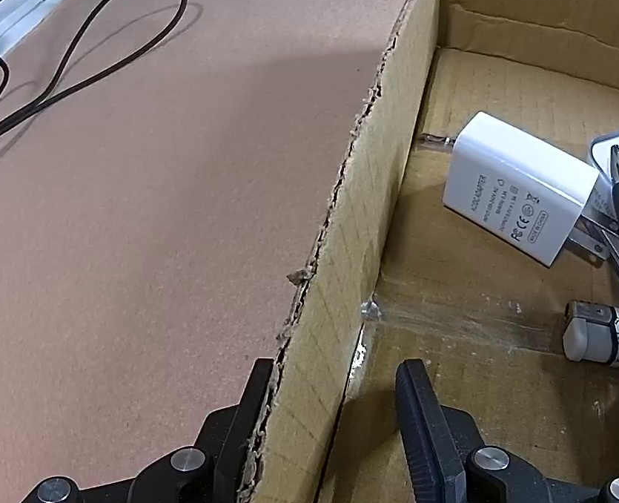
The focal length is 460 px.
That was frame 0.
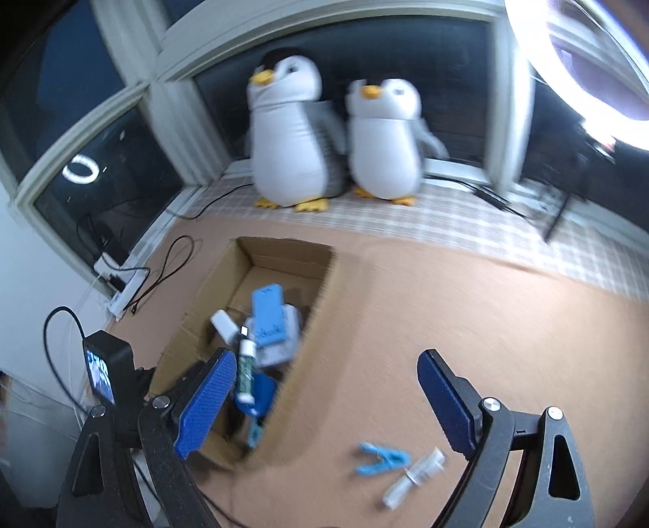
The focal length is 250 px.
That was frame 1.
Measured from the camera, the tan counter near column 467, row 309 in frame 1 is 0.268 metres away.
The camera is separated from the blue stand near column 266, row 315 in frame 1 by 0.287 metres.
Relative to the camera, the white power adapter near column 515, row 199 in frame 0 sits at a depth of 0.134 metres.
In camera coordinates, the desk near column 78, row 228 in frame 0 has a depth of 0.180 metres.
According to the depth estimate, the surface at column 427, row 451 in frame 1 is 0.194 metres from the camera.
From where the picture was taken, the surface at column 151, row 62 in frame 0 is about 0.247 metres away.
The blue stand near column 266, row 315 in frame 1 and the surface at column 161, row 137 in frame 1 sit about 0.588 metres from each other.
